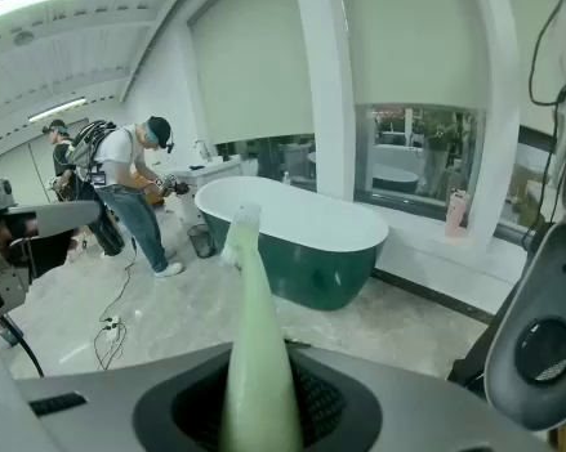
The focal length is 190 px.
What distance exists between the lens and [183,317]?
3.655 ft

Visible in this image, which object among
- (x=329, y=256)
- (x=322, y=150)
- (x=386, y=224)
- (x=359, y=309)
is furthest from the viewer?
(x=322, y=150)

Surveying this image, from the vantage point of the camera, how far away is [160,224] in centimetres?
259.0

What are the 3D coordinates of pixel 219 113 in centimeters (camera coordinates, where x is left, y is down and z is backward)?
(66.0, -124.0, -192.6)

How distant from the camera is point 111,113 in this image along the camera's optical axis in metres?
3.62

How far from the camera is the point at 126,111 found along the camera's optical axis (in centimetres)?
363.0

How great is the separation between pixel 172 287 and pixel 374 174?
184.0 centimetres

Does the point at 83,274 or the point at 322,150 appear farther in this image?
the point at 83,274

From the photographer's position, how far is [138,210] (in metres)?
1.31

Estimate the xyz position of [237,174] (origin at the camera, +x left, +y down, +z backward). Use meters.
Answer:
(0.427, -0.503, -1.826)

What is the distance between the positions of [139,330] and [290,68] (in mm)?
2139

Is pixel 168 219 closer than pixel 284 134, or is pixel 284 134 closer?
pixel 284 134

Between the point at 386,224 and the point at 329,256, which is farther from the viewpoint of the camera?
the point at 386,224

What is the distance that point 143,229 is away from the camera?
136.6 centimetres

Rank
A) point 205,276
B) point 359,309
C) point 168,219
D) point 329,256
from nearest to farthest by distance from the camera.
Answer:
point 329,256, point 359,309, point 205,276, point 168,219

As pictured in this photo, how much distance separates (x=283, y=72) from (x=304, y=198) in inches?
38.54

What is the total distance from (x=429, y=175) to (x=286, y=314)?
4.358 ft

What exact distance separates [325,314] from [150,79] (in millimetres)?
3938

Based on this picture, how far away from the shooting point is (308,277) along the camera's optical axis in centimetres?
96.2

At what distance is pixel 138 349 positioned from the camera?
87.1cm

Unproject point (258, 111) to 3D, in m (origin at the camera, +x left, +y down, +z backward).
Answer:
(0.197, -1.018, -1.601)

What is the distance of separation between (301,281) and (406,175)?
1069 mm

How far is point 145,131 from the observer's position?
1.17m
